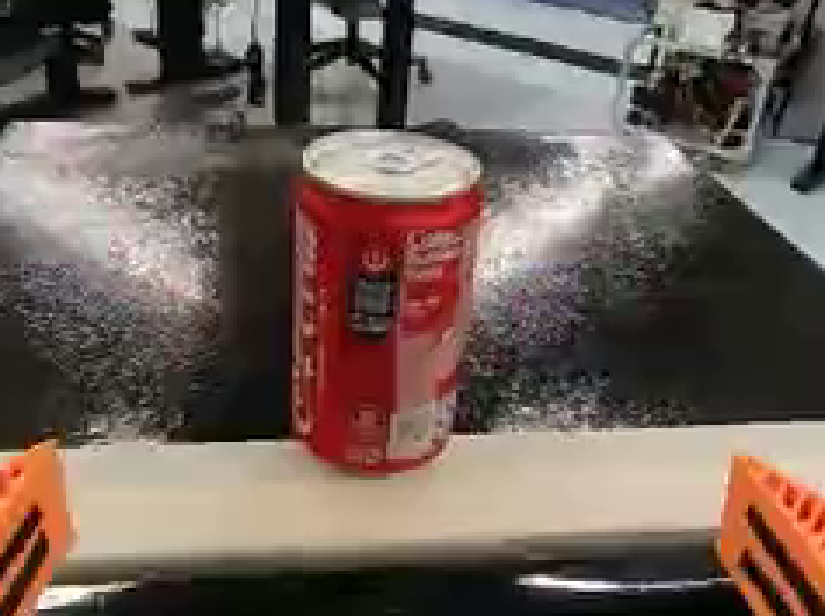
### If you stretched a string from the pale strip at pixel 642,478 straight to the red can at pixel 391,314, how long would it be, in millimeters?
116mm

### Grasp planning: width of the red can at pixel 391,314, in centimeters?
5.6cm

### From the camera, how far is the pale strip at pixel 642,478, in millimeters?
296mm

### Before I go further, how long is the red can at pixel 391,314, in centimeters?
11.3cm

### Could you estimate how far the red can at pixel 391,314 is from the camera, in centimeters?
25.1cm

